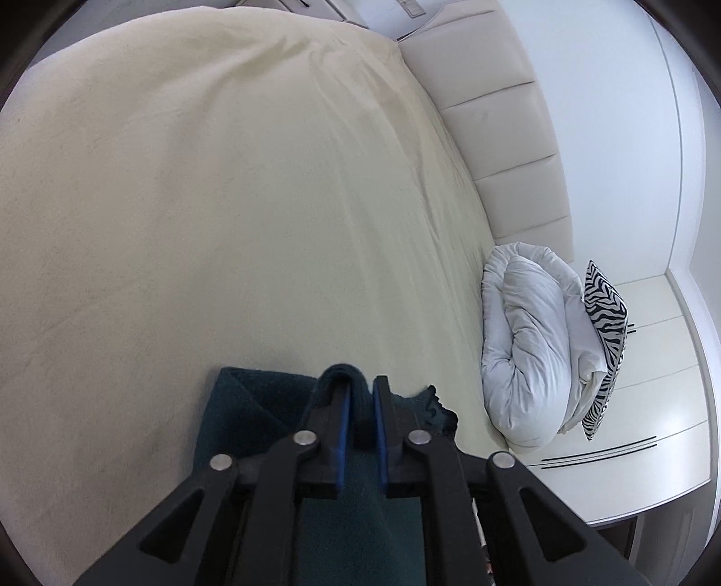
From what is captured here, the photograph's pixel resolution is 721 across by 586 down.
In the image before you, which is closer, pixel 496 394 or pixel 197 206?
pixel 197 206

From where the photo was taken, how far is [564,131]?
0.961 metres

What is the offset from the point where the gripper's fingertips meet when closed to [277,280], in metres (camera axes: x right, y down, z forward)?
(-0.045, -0.052, 0.016)

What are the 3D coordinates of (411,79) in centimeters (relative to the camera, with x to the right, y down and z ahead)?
(19.6, -89.8, 77.1)

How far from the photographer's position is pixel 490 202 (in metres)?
1.345

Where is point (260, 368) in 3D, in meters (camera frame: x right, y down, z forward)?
(-0.049, 0.027, 0.127)

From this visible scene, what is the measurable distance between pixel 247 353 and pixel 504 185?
5.128 ft

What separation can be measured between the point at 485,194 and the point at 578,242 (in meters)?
0.884

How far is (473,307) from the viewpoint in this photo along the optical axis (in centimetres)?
65.3

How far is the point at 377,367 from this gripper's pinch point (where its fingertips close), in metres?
0.089

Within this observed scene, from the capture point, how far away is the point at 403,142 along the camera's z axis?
39.7 centimetres

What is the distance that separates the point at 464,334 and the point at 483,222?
0.961m

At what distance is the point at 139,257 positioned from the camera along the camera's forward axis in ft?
0.272

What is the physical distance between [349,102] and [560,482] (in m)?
2.202

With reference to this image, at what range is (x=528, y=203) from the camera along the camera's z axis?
128.5 centimetres

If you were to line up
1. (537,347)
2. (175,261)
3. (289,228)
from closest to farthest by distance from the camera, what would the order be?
(175,261) → (289,228) → (537,347)

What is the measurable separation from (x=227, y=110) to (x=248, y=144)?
0.099ft

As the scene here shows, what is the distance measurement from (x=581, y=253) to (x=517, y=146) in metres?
1.033

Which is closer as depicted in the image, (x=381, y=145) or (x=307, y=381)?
(x=307, y=381)

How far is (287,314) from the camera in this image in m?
0.149

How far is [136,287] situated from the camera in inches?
3.20

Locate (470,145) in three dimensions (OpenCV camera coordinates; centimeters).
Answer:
(54.6, -83.3, 111.6)

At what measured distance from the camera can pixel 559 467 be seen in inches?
51.76

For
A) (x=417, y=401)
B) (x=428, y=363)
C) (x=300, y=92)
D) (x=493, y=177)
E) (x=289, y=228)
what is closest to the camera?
(x=289, y=228)

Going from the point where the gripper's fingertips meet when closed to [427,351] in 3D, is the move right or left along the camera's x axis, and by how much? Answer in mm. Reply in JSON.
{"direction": "right", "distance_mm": 78}

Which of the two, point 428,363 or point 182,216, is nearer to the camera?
point 182,216

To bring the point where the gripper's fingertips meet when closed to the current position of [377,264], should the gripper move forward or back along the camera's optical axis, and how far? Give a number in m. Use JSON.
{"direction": "forward", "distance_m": 0.114}
